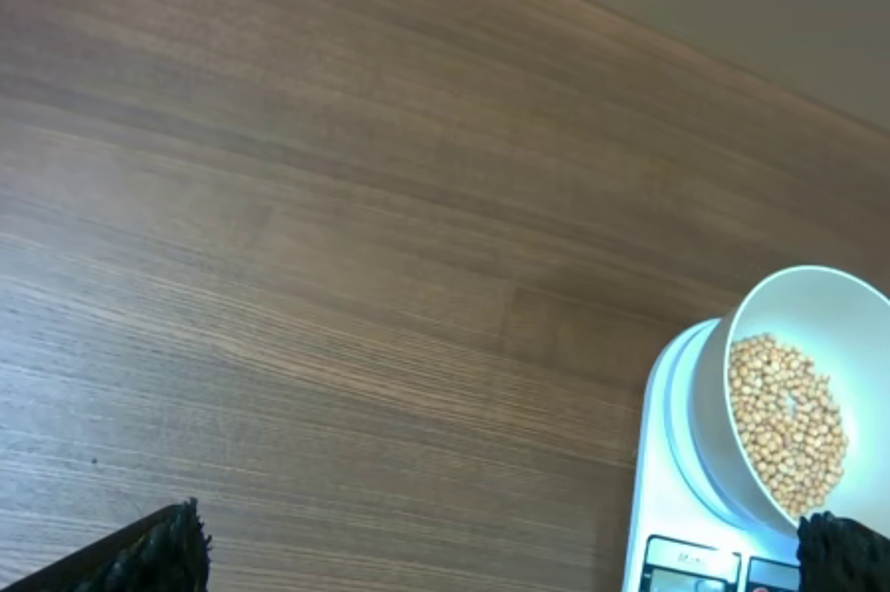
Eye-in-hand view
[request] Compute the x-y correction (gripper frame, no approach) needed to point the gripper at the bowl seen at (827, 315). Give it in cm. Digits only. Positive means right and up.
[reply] (20.0, -11.0)
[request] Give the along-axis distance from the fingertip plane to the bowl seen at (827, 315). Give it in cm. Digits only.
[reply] 30.6
